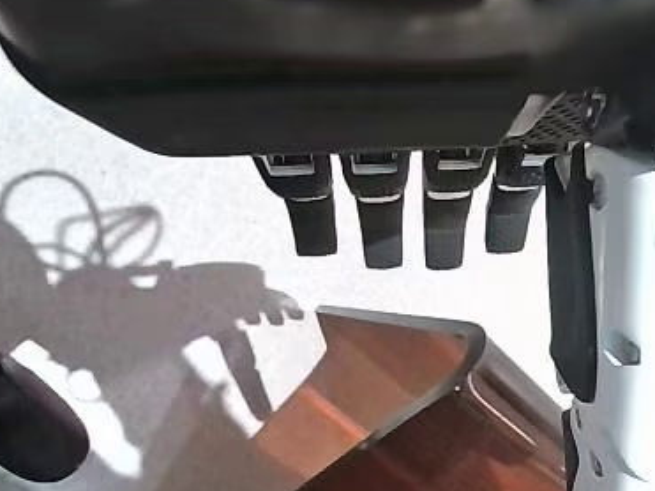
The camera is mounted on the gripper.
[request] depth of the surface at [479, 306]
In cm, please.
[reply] The camera is separated from the surface at [479, 306] by 65.0 centimeters.
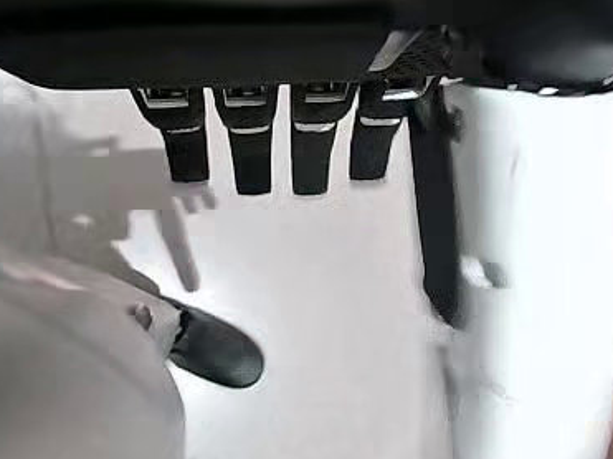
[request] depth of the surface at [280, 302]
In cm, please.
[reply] The camera is separated from the surface at [280, 302] by 44.1 centimeters.
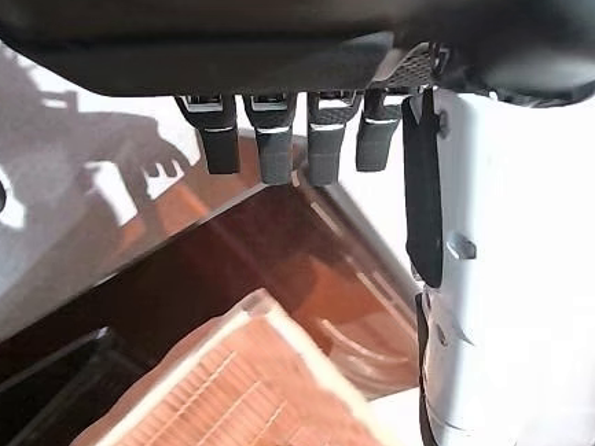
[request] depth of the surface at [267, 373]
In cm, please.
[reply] The camera is separated from the surface at [267, 373] by 28.3 centimeters.
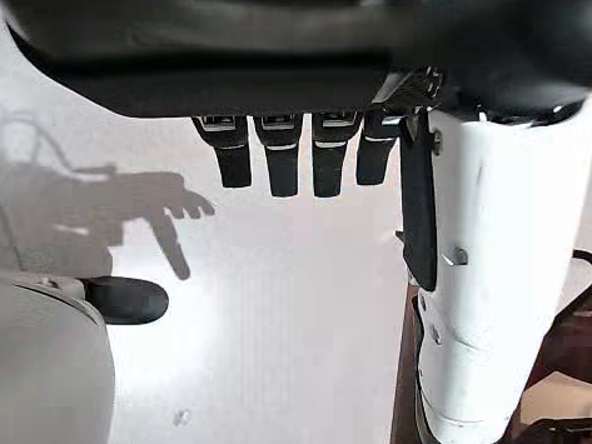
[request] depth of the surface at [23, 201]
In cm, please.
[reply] The camera is separated from the surface at [23, 201] by 42.1 centimeters.
